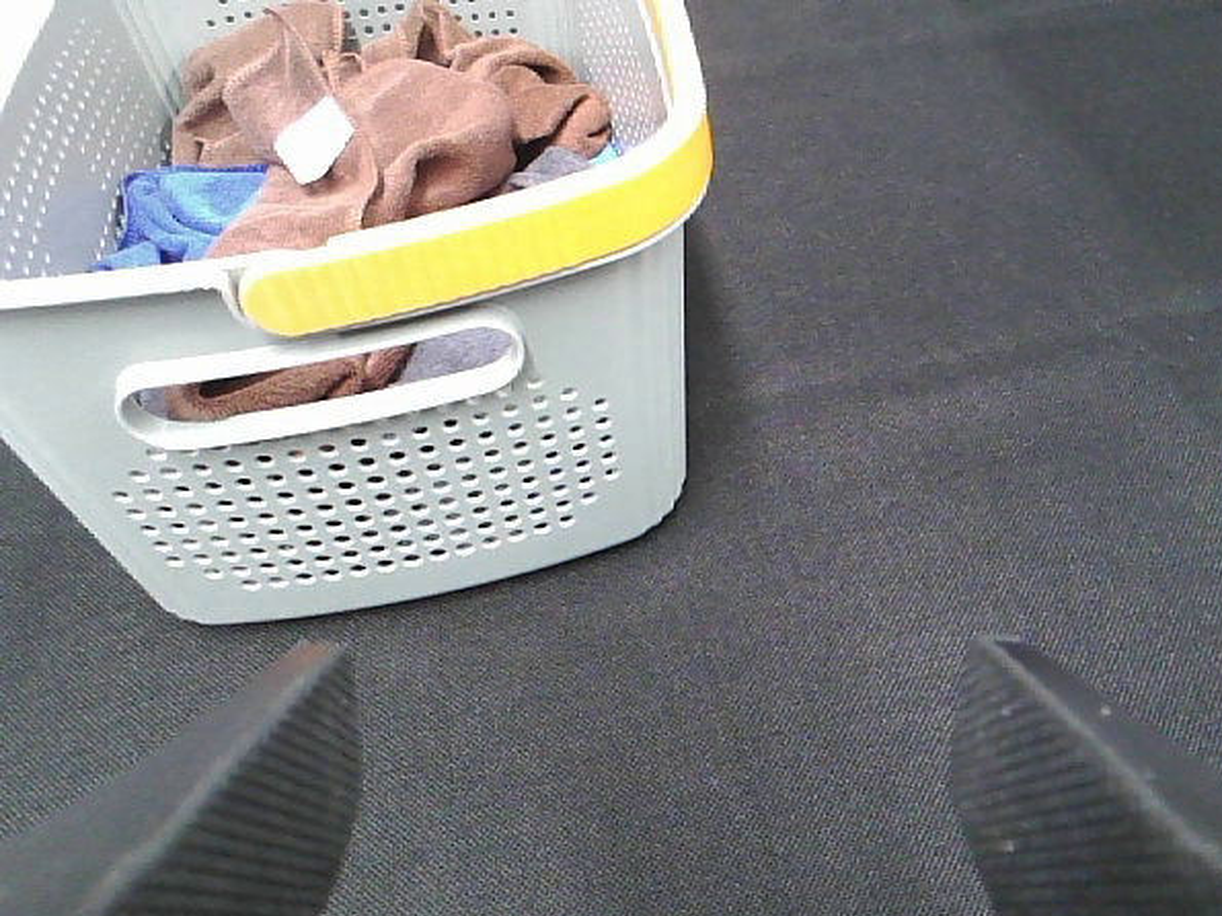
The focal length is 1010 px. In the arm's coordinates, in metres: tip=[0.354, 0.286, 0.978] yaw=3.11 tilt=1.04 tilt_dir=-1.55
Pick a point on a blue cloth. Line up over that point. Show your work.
Blue cloth: pixel (175, 206)
Where the gripper would land: below the image
Gap right in the image ≈ -0.233 m
Gap up in the image ≈ 0.333 m
Image right, in the arm's axes = (cos(yaw), sin(yaw)) = (cos(3.11), sin(3.11)) = (-1.000, 0.032)
Image up, in the arm's axes = (-sin(yaw), cos(yaw)) = (-0.032, -1.000)
Move = gap right * image right + gap up * image up = -0.233 * (-1.000, 0.032) + 0.333 * (-0.032, -1.000) = (0.222, -0.340) m
Target = tip + move = (0.354, 0.286) + (0.222, -0.340) = (0.576, -0.054) m
Distance to move = sqrt(0.222^2 + (-0.340)^2) = 0.406 m
Lined up before the move (within 0.02 m)? 0.406 >= 0.02, so no
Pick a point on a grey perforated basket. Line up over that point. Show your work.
Grey perforated basket: pixel (413, 495)
Where the gripper would land: below the image
Gap right in the image ≈ -0.099 m
Gap up in the image ≈ 0.166 m
Image right, in the arm's axes = (cos(yaw), sin(yaw)) = (cos(3.11), sin(3.11)) = (-1.000, 0.032)
Image up, in the arm's axes = (-sin(yaw), cos(yaw)) = (-0.032, -1.000)
Move = gap right * image right + gap up * image up = -0.099 * (-1.000, 0.032) + 0.166 * (-0.032, -1.000) = (0.094, -0.169) m
Target = tip + move = (0.354, 0.286) + (0.094, -0.169) = (0.448, 0.117) m
Distance to move = sqrt(0.094^2 + (-0.169)^2) = 0.193 m
Lined up before the move (within 0.02 m)? 0.193 >= 0.02, so no
